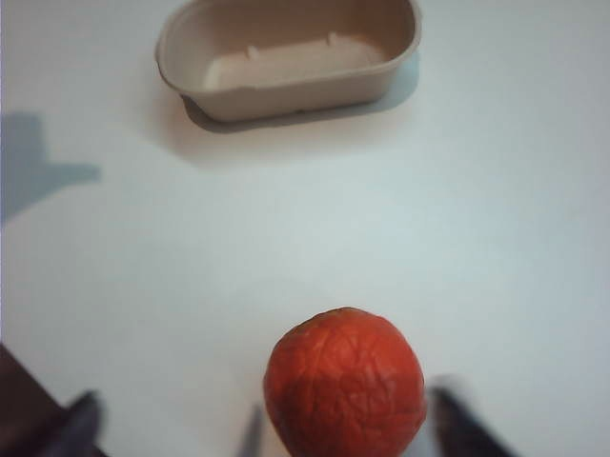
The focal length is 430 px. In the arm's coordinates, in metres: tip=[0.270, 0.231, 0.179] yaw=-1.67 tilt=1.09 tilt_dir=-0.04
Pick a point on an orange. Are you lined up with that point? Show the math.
Orange: at (345, 381)
Spot straight below the gripper: (311, 437)
Offset right in the image ≈ 0.014 m
Offset up in the image ≈ 0.020 m
Image right, in the arm's axes = (cos(yaw), sin(yaw)) = (cos(-1.67), sin(-1.67)) = (-0.099, -0.995)
Image up, in the arm's axes = (-sin(yaw), cos(yaw)) = (0.995, -0.099)
Move = offset right × image right + offset up × image up = 0.014 × (-0.099, -0.995) + 0.020 × (0.995, -0.099) = (0.019, -0.016) m
New position = tip + move = (0.270, 0.231) + (0.019, -0.016) = (0.289, 0.215) m
Distance to move = √(0.019² + (-0.016)²) = 0.025 m
Lined up (within 0.02 m)? 0.025 ≥ 0.02, so no
